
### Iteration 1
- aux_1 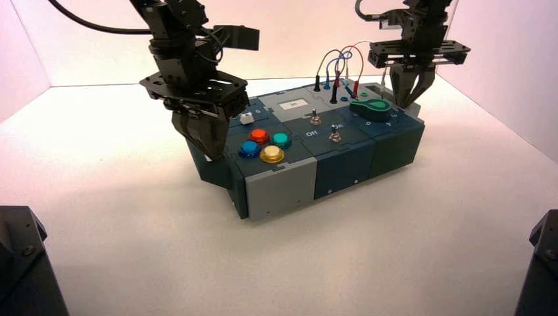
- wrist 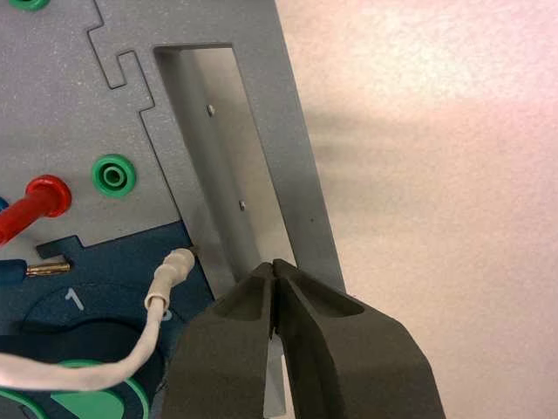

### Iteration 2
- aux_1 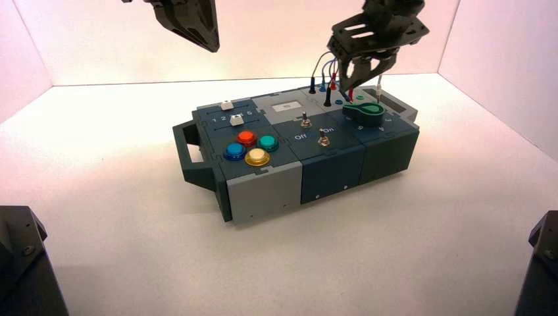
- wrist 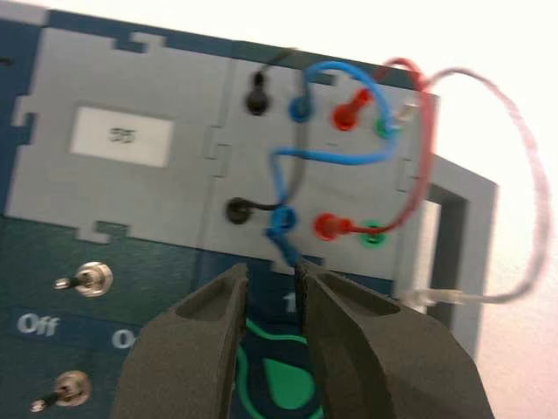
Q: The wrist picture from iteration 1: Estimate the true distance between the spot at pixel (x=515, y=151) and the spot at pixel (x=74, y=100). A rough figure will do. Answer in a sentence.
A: That's roughly 8in.
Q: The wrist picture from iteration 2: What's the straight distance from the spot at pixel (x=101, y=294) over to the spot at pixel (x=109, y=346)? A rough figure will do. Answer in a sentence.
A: I'd say 1in.
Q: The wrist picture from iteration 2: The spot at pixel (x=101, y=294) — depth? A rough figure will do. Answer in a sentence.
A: Its depth is about 7in.
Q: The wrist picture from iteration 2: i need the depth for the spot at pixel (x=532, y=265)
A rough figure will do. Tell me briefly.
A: 12in or so.
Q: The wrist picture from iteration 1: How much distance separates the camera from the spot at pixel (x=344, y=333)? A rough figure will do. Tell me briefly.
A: Depth: 3in.
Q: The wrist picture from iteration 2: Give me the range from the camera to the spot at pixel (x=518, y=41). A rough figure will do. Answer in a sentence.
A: I'd say 12in.
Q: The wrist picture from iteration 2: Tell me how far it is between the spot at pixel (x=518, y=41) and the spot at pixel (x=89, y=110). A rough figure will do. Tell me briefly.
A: roughly 12in
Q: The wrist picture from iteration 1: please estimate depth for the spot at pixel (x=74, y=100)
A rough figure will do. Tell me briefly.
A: Maybe 5in.
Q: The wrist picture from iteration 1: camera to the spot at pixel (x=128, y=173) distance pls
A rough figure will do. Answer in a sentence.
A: The depth is 5in.
